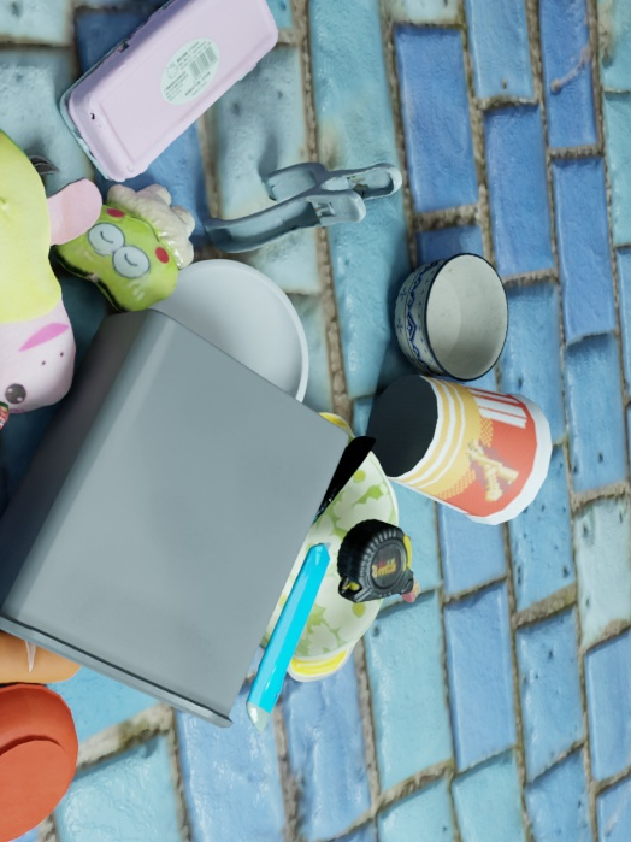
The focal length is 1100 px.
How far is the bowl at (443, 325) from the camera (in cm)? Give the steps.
Opposite edges: (460, 253), (460, 381)
Real size across the view ≈ 11.8 cm
Size in the image = 381 - 253 = 128 px
Depth = focal length · real size / size in the image = 1100 · 11.8 / 128 = 101.4 cm
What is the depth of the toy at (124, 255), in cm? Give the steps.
Opposite edges: (161, 185), (78, 276)
Real size across the view ≈ 8.9 cm
Size in the image = √((161 - 78)² + (276 - 185)²) = 123 px
Depth = focal length · real size / size in the image = 1100 · 8.9 / 123 = 79.6 cm
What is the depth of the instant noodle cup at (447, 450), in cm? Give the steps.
Opposite edges: (367, 428), (548, 469)
Real size across the view ≈ 16.8 cm
Size in the image = √((548 - 367)² + (469 - 428)²) = 186 px
Depth = focal length · real size / size in the image = 1100 · 16.8 / 186 = 99.4 cm
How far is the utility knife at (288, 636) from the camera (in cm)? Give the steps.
Opposite edges: (321, 544), (254, 725)
Real size across the view ≈ 15.1 cm
Size in the image = √((321 - 254)² + (725 - 544)²) = 193 px
Depth = focal length · real size / size in the image = 1100 · 15.1 / 193 = 86.1 cm
